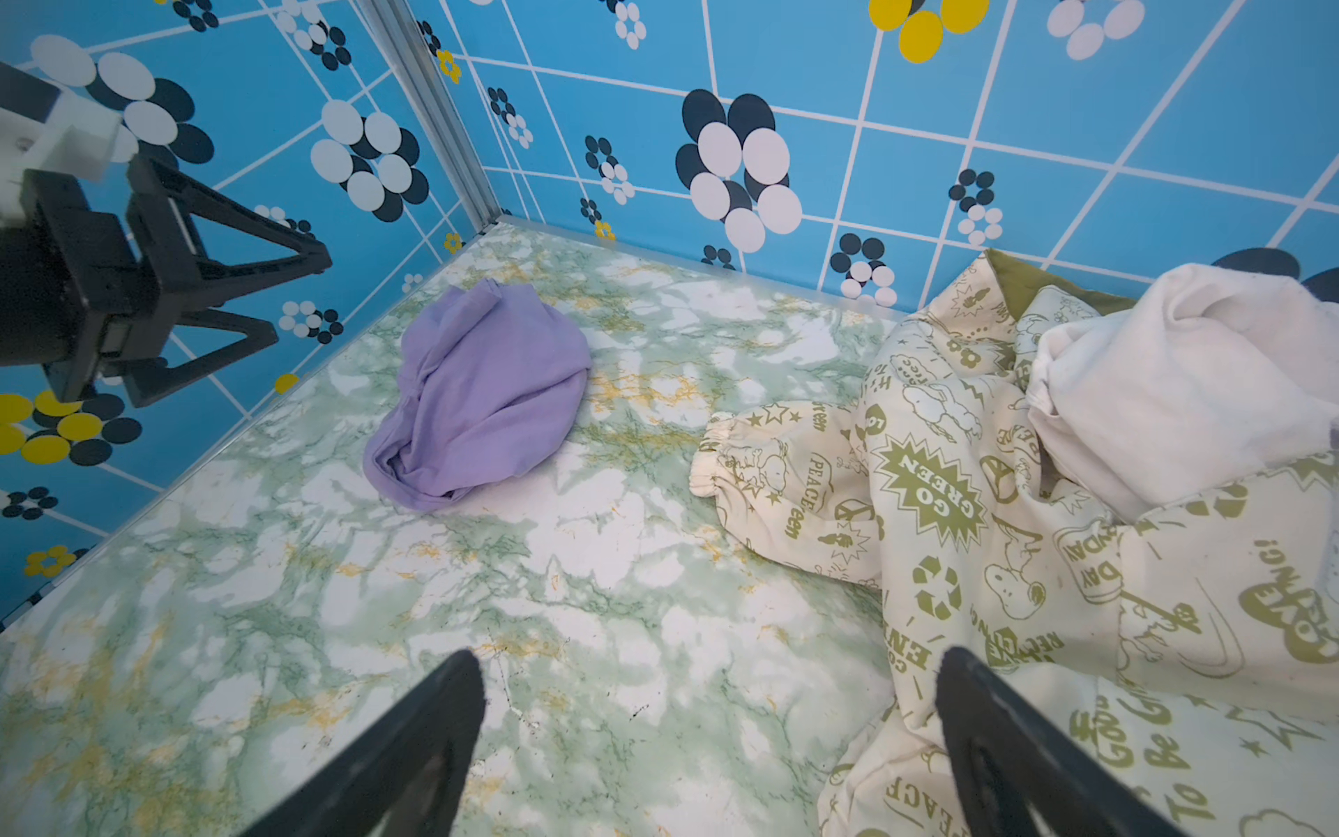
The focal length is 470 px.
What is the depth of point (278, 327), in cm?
60.8
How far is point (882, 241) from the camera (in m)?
0.51
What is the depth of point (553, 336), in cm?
48.9
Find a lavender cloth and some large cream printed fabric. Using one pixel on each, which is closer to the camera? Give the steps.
Lavender cloth: pixel (490, 379), depth: about 45.0 cm
Large cream printed fabric: pixel (1160, 629), depth: about 22.8 cm
Comparison: 22.8 < 45.0
Closer: large cream printed fabric
